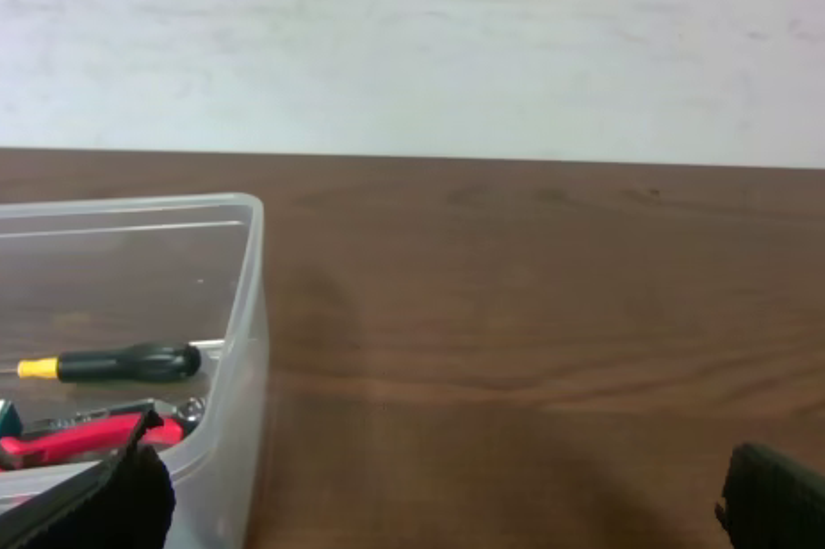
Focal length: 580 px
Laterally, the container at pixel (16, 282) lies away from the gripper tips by 9 in to the left.
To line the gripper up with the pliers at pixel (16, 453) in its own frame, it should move 7 in to the left and 4 in down.
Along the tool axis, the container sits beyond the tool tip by 9 in.
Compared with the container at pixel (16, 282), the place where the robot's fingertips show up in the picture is lower.
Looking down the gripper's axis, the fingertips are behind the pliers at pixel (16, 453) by 5 in.
